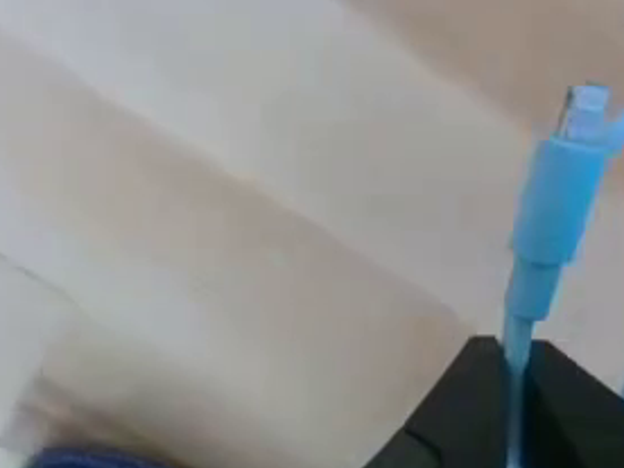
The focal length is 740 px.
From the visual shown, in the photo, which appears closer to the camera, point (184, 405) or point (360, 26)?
point (360, 26)

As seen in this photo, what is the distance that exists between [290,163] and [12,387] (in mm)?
84

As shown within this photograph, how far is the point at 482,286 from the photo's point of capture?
0.16m

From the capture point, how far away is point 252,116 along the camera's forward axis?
0.522 feet

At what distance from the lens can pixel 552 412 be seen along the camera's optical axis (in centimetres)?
7.6

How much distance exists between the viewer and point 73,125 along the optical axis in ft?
0.54

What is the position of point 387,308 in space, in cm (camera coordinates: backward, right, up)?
(-16.8, 1.8, -1.7)

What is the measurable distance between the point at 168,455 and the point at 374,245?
0.237 feet

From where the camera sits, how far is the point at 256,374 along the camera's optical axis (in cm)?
17.6

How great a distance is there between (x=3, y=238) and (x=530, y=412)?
0.422ft

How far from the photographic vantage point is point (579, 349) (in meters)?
0.17

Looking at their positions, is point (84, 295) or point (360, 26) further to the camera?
point (84, 295)

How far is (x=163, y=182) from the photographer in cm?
16.5

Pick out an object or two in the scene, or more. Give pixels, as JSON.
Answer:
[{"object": "light blue cable", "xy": [582, 200]}]

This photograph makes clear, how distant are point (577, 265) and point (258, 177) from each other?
73mm

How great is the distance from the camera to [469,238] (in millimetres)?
161

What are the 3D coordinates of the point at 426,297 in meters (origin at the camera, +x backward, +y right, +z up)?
(-0.166, 0.026, -0.014)
